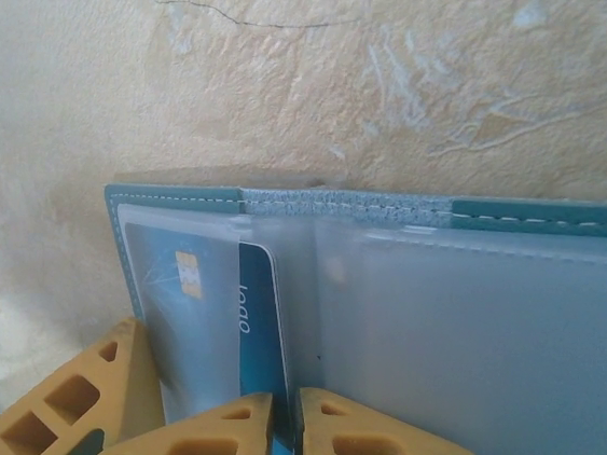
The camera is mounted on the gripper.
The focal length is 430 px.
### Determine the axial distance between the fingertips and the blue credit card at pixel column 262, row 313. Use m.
around 0.009 m

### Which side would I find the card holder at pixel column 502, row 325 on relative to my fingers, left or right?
right

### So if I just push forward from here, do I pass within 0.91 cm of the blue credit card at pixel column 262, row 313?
no

